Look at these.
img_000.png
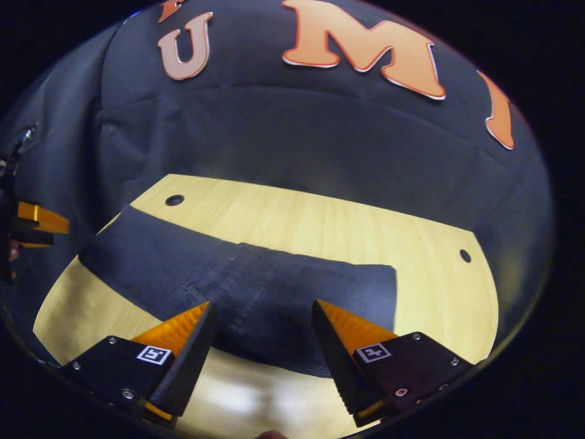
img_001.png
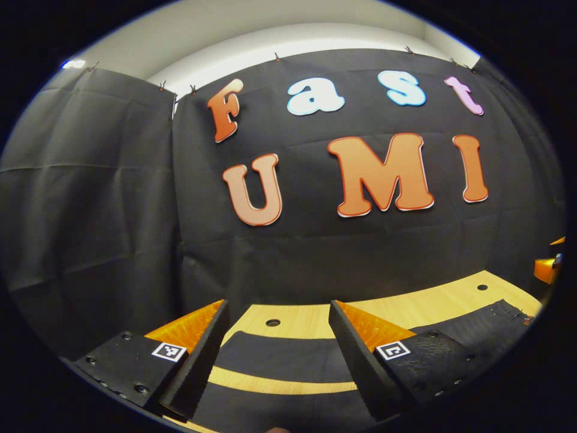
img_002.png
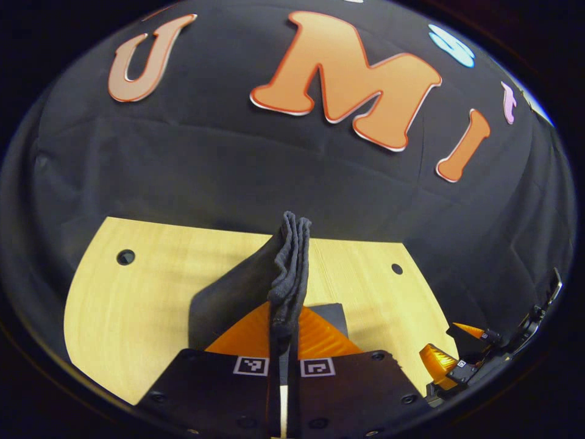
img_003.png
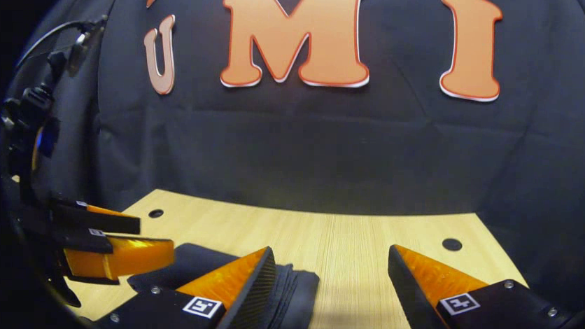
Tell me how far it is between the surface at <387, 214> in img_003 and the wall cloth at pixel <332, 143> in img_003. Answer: 11.7 in
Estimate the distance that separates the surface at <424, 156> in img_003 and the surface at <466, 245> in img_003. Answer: 11.8 in
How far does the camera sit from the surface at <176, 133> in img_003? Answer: 26.6 in
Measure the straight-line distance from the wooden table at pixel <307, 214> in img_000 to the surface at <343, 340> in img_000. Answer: 16.5 in
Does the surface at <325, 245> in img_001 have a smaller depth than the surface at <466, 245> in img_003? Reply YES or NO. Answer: NO
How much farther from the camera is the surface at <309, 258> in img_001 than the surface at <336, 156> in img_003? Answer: 5.8 in
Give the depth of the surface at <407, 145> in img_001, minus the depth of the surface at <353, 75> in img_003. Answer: 4.8 in
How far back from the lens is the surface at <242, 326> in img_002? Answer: 3.9 in
